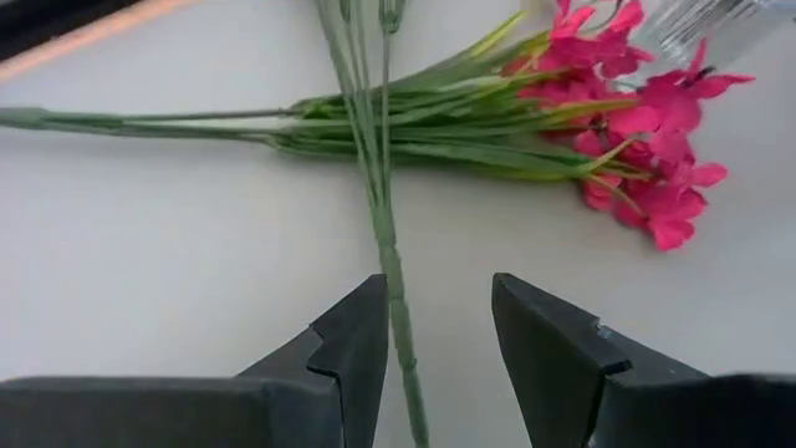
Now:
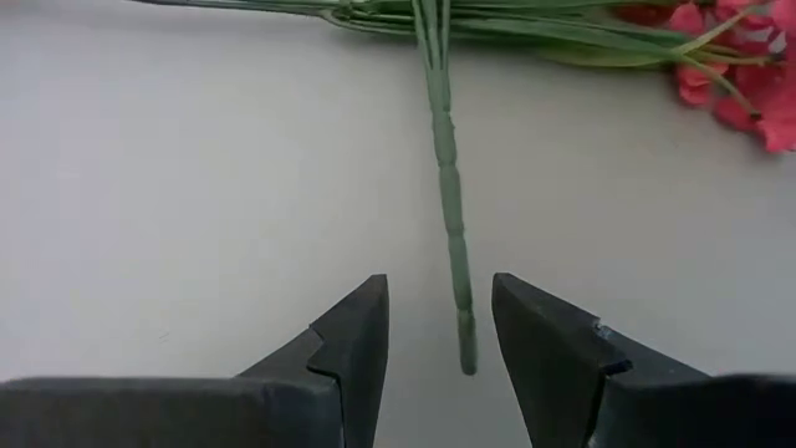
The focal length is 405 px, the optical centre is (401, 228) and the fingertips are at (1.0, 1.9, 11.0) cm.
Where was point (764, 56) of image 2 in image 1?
[647, 173]
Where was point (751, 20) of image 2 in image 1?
[635, 146]
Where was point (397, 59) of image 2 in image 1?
[334, 175]
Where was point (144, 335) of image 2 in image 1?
out of view
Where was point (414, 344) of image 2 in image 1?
out of view
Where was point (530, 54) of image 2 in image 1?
[459, 169]
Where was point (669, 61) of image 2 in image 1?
[575, 176]
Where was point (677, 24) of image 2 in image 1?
[579, 148]
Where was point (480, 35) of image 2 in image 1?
[415, 156]
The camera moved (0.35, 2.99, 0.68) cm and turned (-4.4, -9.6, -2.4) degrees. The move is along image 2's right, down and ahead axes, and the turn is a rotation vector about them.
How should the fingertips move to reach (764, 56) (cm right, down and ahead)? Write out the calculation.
Match in image 1: (647, 173)
Lens distortion: small
Without the rotation = (647, 173) rotated by (4.4, 9.6, 2.4) degrees = (759, 145)
Parallax in y = 145 - 56 = 89 px
Pixels from centre = 145 - 228 = -83 px
Depth = (focal length * move down - pixels from centre * move ahead) / parallax = (405 * 2.99 - (-83) * 0.68) / 89 = (1210.95 - (-56.44)) / 89 = 1267.39 / 89 = 14.2 cm
Right of the camera: about 12.9 cm
Down from the camera: about -6.1 cm
Offset = (right, down, depth) - fingertips = (12.9, -6.1, 14.2) - (1.0, 1.9, 11.0) = (11.9, -8.0, 3.2) cm
Between the fingers? no
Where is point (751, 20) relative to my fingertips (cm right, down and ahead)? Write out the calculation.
Match in image 1: (635, 146)
Lens distortion: small
Without the rotation = (635, 146) rotated by (4.4, 9.6, 2.4) degrees = (747, 113)
Parallax in y = 113 - 20 = 93 px
Pixels from centre = 113 - 228 = -115 px
Depth = (focal length * move down - pixels from centre * move ahead) / parallax = (405 * 2.99 - (-115) * 0.68) / 93 = (1210.95 - (-78.2)) / 93 = 1289.15 / 93 = 13.9 cm
Right of the camera: about 12.2 cm
Down from the camera: about -7.2 cm
Offset = (right, down, depth) - fingertips = (12.2, -7.2, 13.9) - (1.0, 1.9, 11.0) = (11.2, -9.1, 2.9) cm
Between the fingers? no
